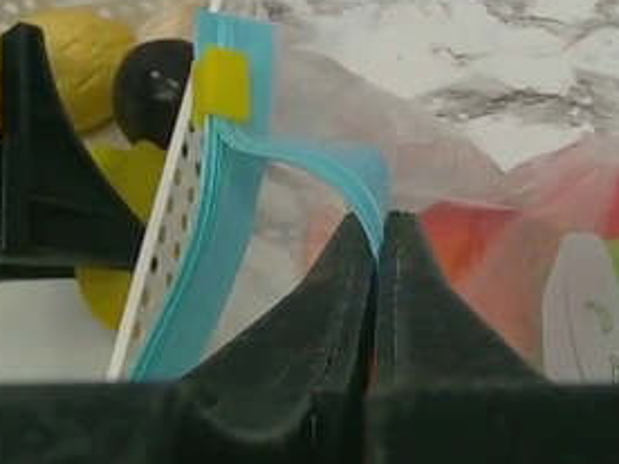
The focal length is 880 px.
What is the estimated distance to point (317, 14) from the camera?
21.26 inches

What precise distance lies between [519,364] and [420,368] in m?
0.010

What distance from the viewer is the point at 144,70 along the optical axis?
472 mm

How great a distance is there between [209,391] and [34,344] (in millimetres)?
430

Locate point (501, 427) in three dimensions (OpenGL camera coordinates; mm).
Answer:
(8, -8, -35)

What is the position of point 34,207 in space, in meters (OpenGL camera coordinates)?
(-0.112, 0.011, -0.381)

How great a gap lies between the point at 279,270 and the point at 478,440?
0.421 meters

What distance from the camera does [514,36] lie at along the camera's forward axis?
47.7cm

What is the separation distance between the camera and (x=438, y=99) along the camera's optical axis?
474 millimetres

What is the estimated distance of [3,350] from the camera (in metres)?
0.494

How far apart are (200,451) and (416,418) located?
0.010m

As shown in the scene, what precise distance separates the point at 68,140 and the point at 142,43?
113 millimetres

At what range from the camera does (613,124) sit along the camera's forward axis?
0.425 m

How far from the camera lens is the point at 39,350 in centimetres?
48.5

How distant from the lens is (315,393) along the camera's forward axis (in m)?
0.079

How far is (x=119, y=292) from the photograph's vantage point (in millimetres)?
431

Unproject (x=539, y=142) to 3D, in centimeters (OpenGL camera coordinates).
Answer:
(11.7, 4.5, -43.7)
